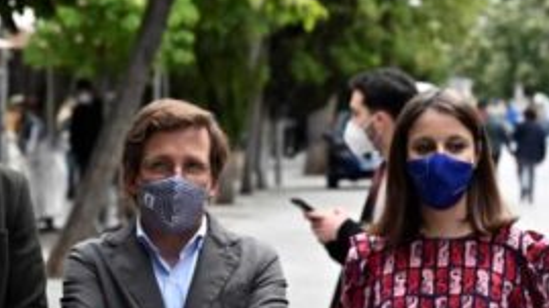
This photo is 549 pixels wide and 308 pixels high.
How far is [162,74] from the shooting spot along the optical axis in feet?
122

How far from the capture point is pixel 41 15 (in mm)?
20333

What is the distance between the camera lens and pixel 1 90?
91.3ft

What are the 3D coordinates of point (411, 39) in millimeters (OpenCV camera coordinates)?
(2744, -2295, 51946)

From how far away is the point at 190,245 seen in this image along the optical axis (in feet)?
19.3

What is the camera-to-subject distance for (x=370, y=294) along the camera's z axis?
19.3 ft

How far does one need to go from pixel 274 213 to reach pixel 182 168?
3228 cm

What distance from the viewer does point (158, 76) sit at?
36430 mm

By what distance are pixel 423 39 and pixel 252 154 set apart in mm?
8543

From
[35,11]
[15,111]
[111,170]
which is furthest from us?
[15,111]

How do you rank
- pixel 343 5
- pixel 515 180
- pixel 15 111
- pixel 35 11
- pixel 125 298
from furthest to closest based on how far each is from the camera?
pixel 515 180 > pixel 343 5 > pixel 15 111 > pixel 35 11 > pixel 125 298

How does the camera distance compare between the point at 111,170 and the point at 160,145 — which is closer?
the point at 160,145

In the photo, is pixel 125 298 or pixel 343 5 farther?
pixel 343 5

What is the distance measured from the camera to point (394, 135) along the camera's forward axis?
241 inches

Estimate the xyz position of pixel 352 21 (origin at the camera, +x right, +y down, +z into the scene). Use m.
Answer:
(1.41, -2.42, 47.14)

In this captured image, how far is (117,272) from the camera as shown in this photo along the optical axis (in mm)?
5890

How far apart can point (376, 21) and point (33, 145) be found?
18631mm

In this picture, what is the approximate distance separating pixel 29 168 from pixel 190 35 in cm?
340

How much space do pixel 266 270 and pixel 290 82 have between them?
137ft

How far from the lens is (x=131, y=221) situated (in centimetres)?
608

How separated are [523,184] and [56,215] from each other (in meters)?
13.9

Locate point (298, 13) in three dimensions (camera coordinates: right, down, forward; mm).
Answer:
(252, -1451, 26602)

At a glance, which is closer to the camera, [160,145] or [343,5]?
[160,145]
